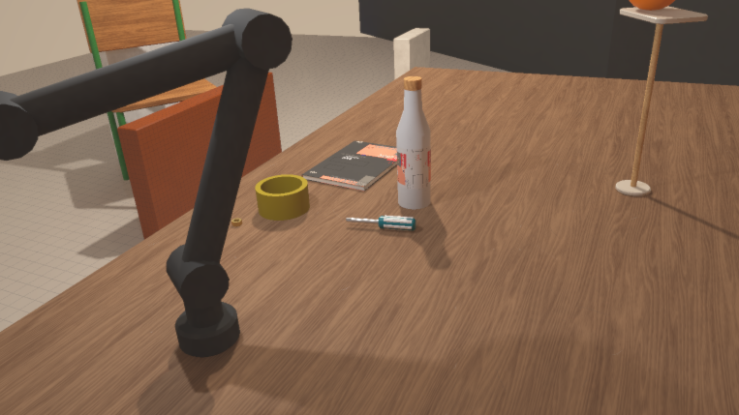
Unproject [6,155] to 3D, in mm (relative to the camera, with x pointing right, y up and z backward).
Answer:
(-366, 53, -585)

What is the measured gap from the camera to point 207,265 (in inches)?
26.48

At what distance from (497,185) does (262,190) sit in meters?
0.446

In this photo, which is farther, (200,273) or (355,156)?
(355,156)

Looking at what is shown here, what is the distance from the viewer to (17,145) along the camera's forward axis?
0.587 meters

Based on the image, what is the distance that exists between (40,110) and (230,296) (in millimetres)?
359

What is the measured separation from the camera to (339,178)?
1.162 metres

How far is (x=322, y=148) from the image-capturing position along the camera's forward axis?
134.8cm

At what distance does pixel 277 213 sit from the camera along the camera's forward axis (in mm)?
1028

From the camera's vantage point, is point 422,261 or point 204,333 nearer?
point 204,333

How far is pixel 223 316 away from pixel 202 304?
0.169ft

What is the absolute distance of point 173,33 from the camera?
266.2 cm

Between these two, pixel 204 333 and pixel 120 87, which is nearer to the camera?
pixel 120 87

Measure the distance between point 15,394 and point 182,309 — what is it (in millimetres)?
215

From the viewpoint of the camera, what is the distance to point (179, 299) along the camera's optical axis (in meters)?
0.831

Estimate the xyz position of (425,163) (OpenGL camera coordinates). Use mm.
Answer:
(98, 76, -1017)

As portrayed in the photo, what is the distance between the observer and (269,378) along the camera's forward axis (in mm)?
680
